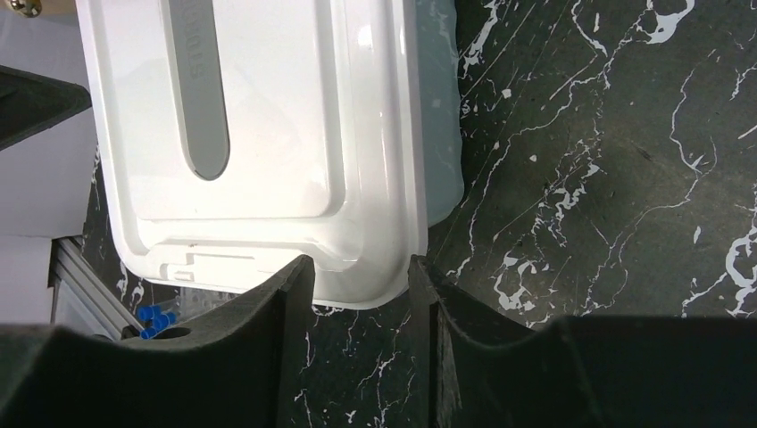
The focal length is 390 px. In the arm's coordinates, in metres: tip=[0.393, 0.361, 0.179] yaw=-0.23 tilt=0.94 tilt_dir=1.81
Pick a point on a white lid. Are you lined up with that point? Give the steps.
White lid: at (295, 135)
Going straight down, the gripper lands at: (367, 261)
Error right in the picture: about -0.029 m
Error up in the picture: about 0.050 m
Picture right, in the arm's axes = (cos(yaw), sin(yaw)) = (cos(-0.23), sin(-0.23)) = (0.974, -0.228)
Picture up, in the arm's axes = (-sin(yaw), cos(yaw)) = (0.228, 0.974)
Move = error right * picture right + error up * picture up = -0.029 * (0.974, -0.228) + 0.050 * (0.228, 0.974) = (-0.017, 0.055) m
Goal = tip + move = (0.393, 0.361) + (-0.017, 0.055) = (0.376, 0.416) m
Distance to move = sqrt((-0.017)^2 + 0.055^2) = 0.058 m
Lined up (within 0.02 m)? 0.058 >= 0.02, so no
